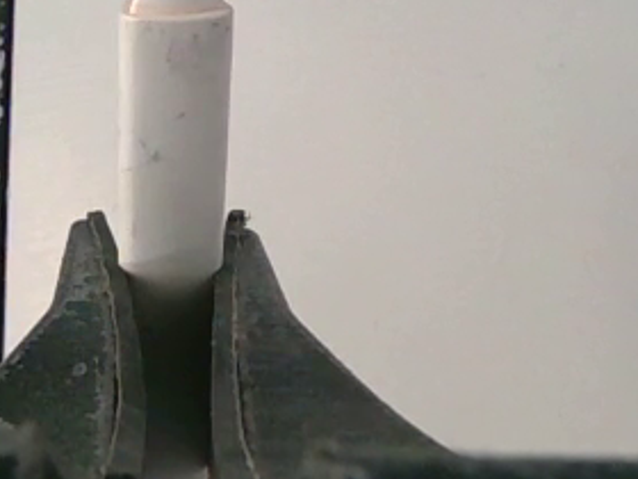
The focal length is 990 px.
Range to point <593, 359>? [mm] Number only.
Answer:
352
For the log: distance between point <454, 363> and point <62, 106>? [mm] Number only.
Answer:
195
Find the distance between point <297, 69> and the camera. [mm] Number only.
Answer:
408
Please estimate how far point <427, 370> lies from point <103, 283>. [mm] Number only.
Answer:
254
what's the real distance point <297, 69> to point <176, 92>
[mm] Number only.
Answer:
309
